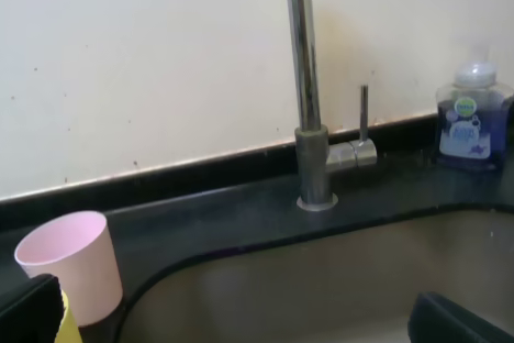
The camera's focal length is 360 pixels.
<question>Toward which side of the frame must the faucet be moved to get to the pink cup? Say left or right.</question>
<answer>left</answer>
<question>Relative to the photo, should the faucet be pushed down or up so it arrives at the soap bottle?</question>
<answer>up</answer>
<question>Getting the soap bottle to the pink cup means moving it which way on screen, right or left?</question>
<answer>left</answer>
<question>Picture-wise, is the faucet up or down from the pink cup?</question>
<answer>up</answer>
